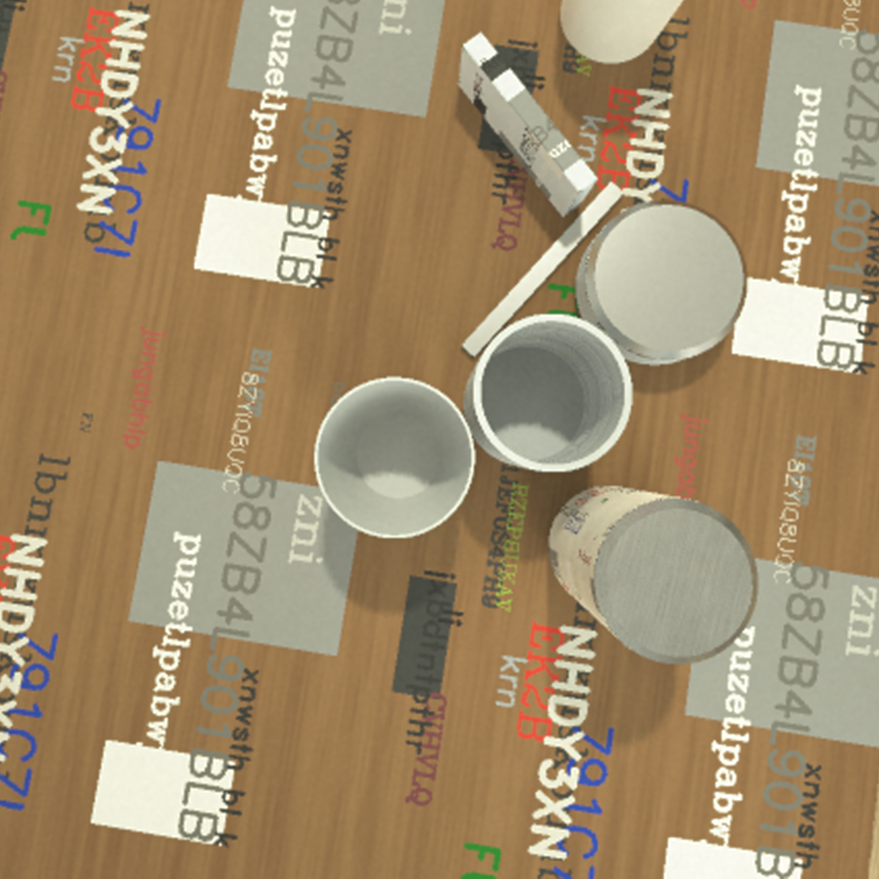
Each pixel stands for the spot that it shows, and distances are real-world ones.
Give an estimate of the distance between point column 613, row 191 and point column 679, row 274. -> 6.7 centimetres.
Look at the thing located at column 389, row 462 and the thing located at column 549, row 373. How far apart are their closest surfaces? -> 0.5 centimetres.
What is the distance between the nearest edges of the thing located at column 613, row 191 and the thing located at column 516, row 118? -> 0.4 centimetres.
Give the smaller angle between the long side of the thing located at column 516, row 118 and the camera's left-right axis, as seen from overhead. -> 53 degrees.
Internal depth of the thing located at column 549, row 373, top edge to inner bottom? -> 8.4 centimetres.
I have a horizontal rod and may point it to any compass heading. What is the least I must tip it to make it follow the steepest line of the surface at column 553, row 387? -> 0 degrees.
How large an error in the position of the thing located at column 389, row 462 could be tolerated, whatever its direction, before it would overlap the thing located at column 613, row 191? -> 4.2 centimetres.
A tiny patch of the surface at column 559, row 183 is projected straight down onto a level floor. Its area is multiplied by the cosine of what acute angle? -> 89 degrees.
